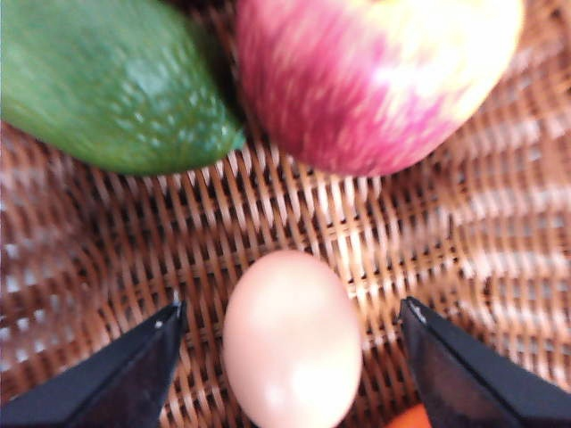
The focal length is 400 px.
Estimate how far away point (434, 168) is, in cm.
15.6
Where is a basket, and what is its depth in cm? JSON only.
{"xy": [465, 232], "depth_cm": 15.2}
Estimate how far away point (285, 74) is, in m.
0.089
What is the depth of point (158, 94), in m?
0.102
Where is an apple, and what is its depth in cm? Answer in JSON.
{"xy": [358, 85], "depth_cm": 8.4}
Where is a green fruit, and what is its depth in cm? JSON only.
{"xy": [116, 82], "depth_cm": 9.7}
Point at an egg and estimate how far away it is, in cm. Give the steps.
Pixel: (292, 325)
Endpoints: (223, 339), (359, 339)
Apparent size = 359 - 223 = 136 px
Actual size ≈ 4.1 cm
Depth = focal length · actual size / apparent size = 400 · 4.1 / 136 = 12.1 cm
